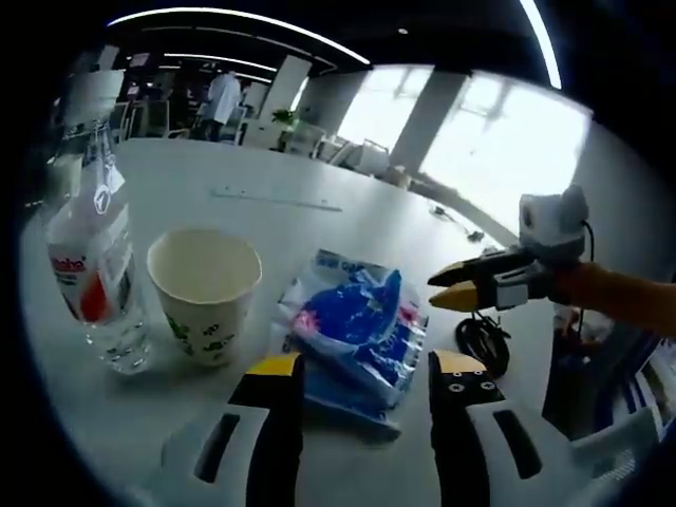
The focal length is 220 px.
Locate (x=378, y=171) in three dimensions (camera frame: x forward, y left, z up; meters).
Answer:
(2.306, -0.219, 0.960)

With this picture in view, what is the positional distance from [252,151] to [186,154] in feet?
1.013

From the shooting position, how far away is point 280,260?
0.885 ft

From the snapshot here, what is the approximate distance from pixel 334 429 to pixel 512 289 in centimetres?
19.0

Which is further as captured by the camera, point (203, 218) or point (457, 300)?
point (203, 218)

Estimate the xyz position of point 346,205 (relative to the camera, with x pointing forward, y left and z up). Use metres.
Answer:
(0.575, 0.030, 0.142)

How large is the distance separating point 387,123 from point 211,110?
8.564ft

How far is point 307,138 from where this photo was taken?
2.837 m

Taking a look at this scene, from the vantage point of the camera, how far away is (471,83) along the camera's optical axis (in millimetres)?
2003

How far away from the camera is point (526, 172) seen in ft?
5.631

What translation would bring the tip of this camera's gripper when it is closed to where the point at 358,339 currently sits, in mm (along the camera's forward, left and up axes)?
(49, -3, -14)

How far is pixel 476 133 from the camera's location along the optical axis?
6.850 feet

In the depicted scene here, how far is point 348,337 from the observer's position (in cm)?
17.5

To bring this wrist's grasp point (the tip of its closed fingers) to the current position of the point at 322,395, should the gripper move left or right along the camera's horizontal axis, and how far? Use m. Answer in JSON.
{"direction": "left", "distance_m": 0.021}

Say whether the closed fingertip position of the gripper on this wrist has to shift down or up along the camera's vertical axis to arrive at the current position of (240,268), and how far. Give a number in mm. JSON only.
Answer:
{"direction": "up", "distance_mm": 45}

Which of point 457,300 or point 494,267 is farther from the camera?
point 494,267

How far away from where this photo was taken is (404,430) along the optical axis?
0.143 m

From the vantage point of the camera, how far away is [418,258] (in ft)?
1.541

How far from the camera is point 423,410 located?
0.166m

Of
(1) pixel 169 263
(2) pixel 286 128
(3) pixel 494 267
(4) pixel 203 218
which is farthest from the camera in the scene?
(2) pixel 286 128

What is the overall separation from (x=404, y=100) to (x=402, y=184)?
1.945 meters

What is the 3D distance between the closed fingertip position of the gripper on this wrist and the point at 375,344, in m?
0.053

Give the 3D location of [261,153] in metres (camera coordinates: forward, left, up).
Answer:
(0.742, 0.377, 0.412)

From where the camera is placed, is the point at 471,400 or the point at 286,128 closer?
the point at 471,400

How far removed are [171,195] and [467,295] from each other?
45.1 centimetres

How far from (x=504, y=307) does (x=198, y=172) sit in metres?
0.598

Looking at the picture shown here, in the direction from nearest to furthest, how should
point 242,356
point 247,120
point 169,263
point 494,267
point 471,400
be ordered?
1. point 471,400
2. point 169,263
3. point 242,356
4. point 494,267
5. point 247,120
